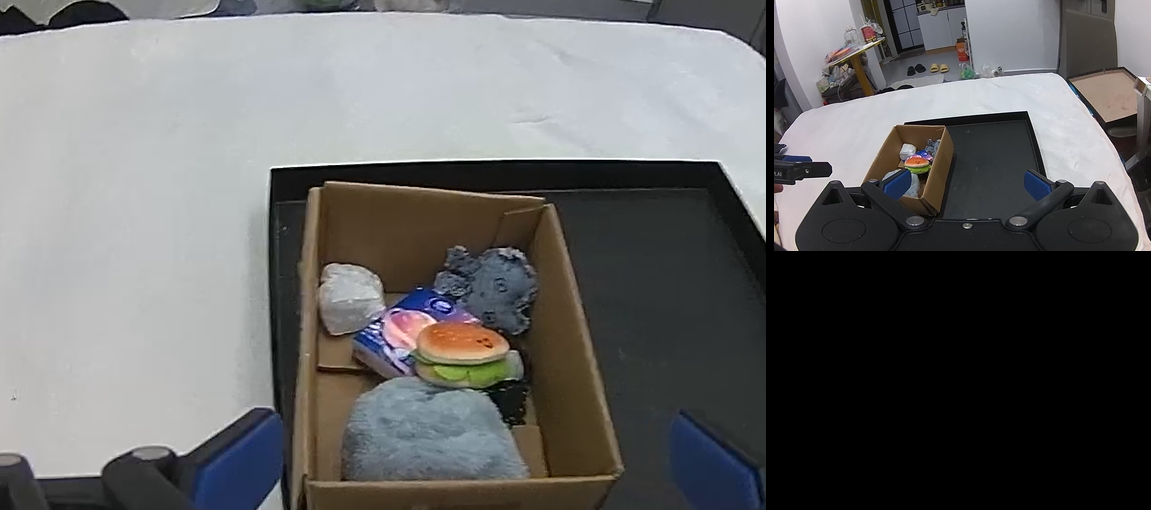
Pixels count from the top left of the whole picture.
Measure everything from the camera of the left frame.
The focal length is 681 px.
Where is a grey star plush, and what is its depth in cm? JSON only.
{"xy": [493, 282], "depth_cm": 44.5}
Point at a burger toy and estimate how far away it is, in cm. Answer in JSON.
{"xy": [463, 350], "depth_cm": 37.5}
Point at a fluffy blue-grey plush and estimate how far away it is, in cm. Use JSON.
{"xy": [427, 436], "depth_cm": 32.3}
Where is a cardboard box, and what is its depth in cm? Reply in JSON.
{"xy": [583, 341], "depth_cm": 37.1}
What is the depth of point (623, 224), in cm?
57.7
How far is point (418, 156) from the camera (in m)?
0.608
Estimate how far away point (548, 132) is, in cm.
67.1
